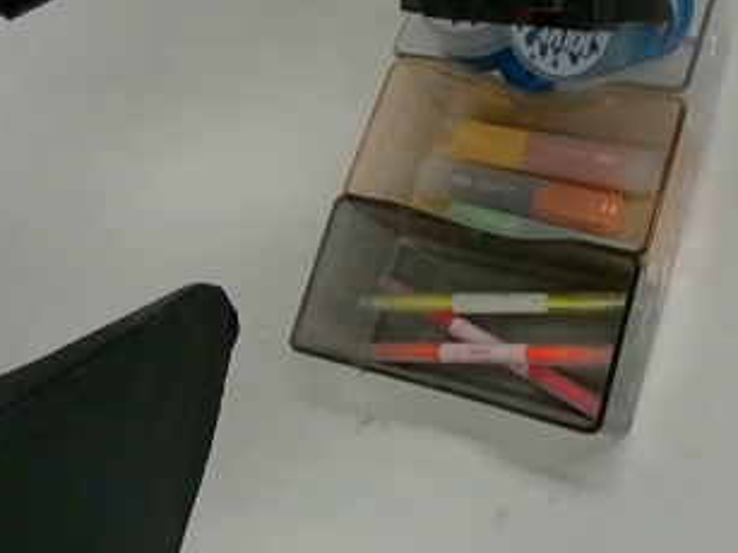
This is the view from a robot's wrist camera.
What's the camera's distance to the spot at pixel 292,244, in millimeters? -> 568
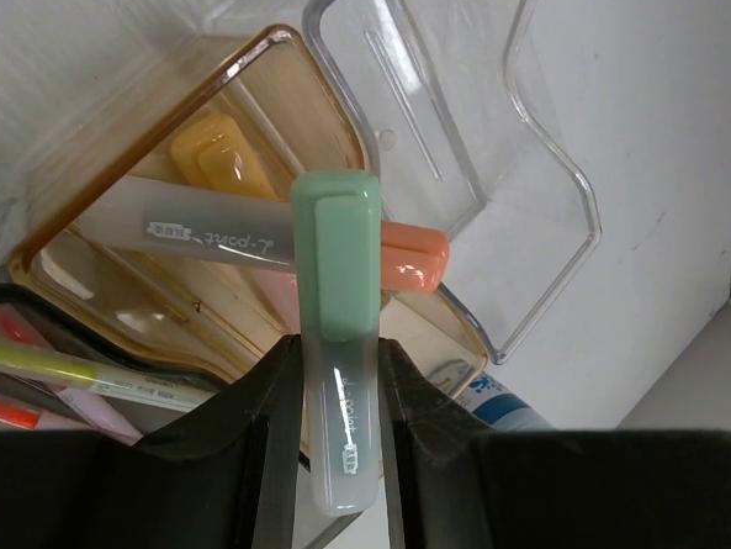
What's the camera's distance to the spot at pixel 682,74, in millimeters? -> 319
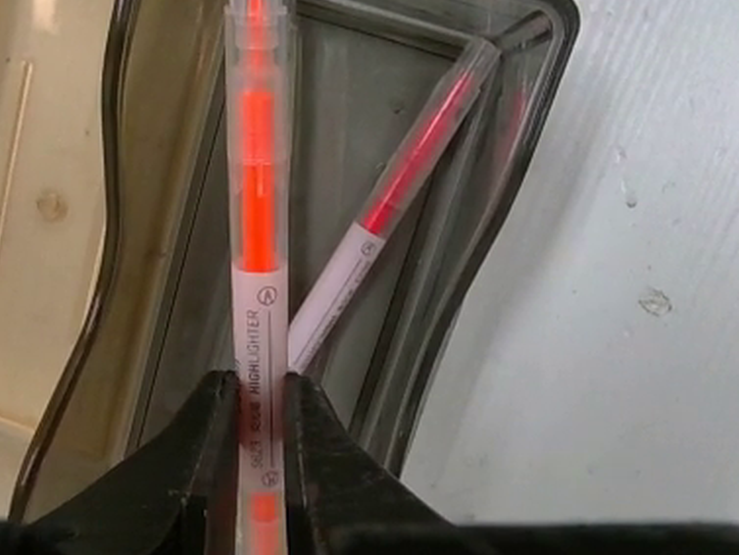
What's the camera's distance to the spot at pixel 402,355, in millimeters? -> 211
